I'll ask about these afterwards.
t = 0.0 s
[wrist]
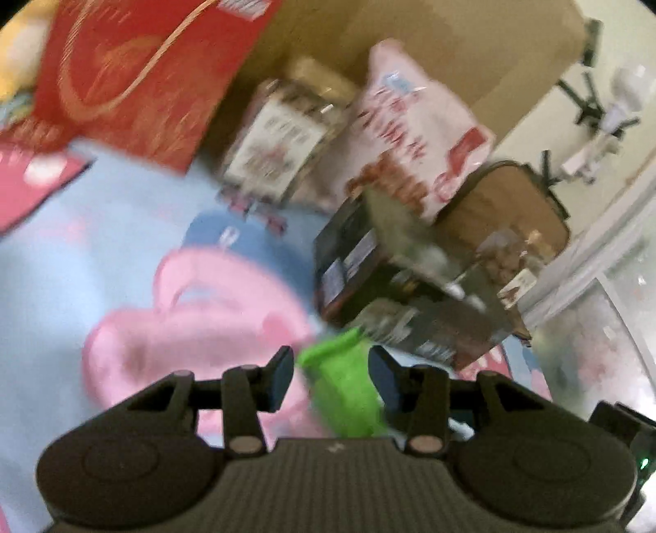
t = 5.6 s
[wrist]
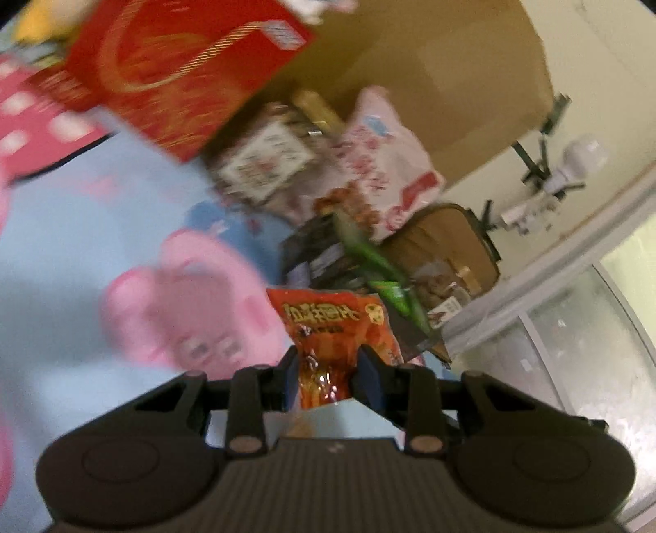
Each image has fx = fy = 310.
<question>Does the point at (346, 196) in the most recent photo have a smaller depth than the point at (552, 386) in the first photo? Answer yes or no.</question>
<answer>Yes.</answer>
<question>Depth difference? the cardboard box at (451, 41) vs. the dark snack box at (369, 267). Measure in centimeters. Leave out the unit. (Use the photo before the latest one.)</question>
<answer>7.1</answer>
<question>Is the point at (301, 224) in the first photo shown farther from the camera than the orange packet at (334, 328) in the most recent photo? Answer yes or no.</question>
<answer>Yes.</answer>
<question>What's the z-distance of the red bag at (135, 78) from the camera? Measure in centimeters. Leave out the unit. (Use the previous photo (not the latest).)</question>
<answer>16.8</answer>
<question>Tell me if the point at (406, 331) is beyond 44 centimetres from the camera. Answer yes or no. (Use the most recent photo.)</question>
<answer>No.</answer>
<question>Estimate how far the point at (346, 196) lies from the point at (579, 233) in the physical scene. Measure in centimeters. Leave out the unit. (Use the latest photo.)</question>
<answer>73.3</answer>
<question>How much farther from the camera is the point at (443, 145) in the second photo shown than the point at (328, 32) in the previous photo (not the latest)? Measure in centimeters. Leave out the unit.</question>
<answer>19.1</answer>
